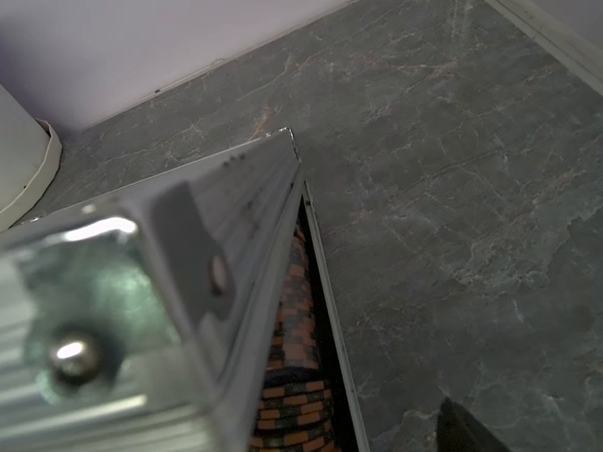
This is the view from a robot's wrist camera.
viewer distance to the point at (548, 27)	29.8 cm
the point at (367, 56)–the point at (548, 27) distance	14.1 cm
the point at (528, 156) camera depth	24.1 cm
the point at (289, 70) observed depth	36.0 cm
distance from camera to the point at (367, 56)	33.7 cm
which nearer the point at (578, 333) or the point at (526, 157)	the point at (578, 333)
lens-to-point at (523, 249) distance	21.1 cm
